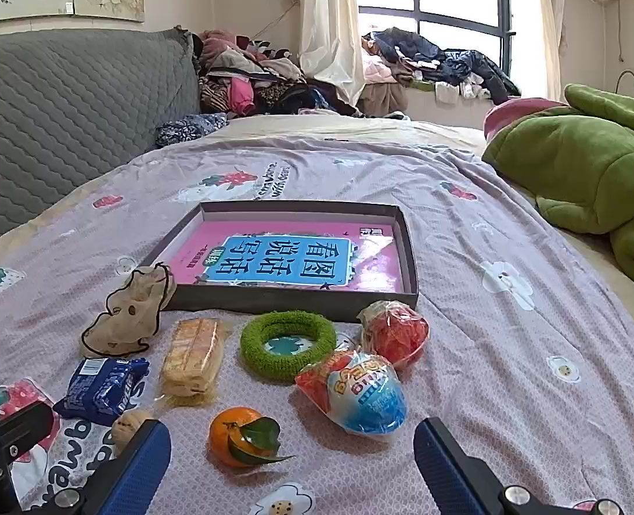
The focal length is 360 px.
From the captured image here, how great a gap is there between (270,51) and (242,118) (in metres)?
1.058

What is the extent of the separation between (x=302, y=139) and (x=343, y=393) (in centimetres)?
87.8

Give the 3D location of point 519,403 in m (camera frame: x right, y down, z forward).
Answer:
(0.157, 0.102, 0.222)

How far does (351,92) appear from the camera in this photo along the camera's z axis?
2314 mm

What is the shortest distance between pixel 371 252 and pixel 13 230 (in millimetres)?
777

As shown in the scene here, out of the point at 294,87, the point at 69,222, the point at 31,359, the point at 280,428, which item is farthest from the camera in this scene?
the point at 294,87

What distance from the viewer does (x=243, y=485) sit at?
0.564ft

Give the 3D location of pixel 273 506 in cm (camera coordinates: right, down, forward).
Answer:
(-2.2, 12.9, 15.3)

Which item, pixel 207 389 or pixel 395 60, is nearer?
pixel 207 389

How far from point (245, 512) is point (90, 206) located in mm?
699

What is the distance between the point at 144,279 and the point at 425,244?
346 mm

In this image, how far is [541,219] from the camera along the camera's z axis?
20.84 inches

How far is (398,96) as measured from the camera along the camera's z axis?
2560mm

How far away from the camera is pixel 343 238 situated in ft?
1.550

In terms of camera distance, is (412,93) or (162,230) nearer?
(162,230)

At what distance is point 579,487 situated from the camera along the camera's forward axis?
0.498 feet

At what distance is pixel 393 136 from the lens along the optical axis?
3.980 feet

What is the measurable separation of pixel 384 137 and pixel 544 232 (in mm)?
813

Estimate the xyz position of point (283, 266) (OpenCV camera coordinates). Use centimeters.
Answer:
(-3.9, 1.0, 41.3)

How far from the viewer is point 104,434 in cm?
20.0

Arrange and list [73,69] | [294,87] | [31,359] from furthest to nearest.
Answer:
[294,87] → [73,69] → [31,359]

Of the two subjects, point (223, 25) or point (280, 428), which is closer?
point (280, 428)

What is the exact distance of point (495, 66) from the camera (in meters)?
2.562
